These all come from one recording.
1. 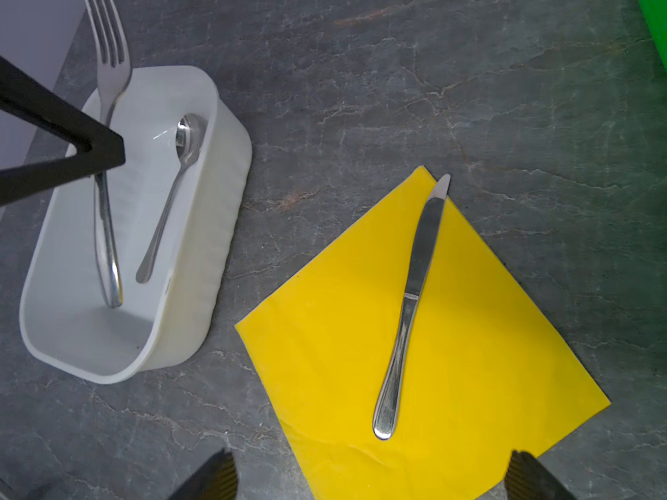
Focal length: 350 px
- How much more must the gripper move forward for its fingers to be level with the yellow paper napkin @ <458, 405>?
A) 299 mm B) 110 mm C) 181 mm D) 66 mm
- B
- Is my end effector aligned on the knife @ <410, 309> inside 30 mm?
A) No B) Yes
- A
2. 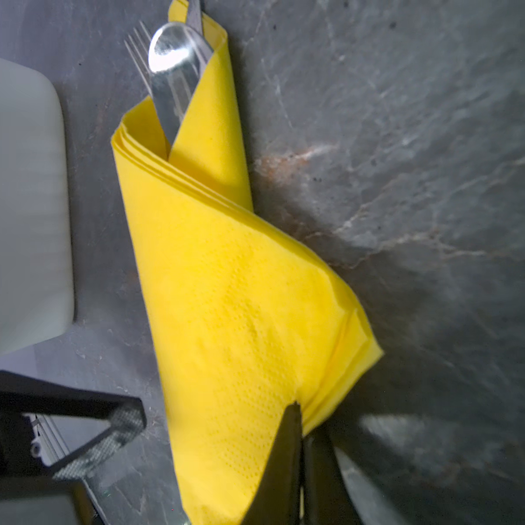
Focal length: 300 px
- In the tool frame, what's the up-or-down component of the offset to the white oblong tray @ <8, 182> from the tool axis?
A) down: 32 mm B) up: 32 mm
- B
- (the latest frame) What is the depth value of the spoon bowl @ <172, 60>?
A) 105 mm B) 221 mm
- A
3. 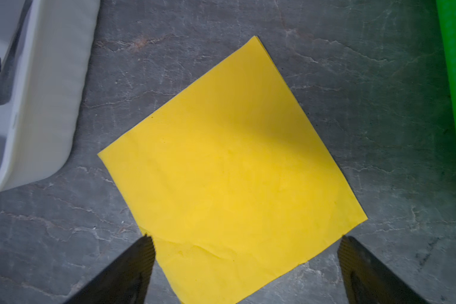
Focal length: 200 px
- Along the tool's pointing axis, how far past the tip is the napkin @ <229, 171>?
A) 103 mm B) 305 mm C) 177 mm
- A
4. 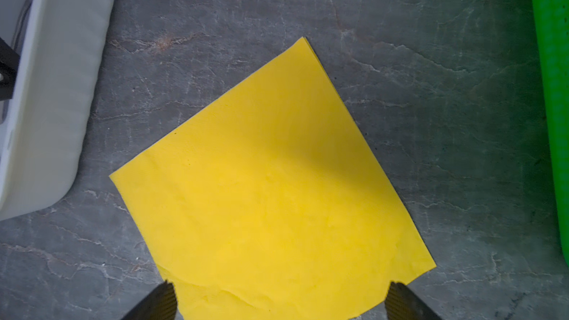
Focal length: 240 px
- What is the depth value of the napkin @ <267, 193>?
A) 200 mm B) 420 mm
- A
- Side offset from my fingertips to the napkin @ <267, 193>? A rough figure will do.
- left: 8 mm
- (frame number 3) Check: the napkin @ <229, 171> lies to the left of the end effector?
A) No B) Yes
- B
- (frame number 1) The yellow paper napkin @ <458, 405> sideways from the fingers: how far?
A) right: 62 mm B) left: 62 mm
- A
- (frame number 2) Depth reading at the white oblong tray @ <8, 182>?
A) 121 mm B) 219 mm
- B
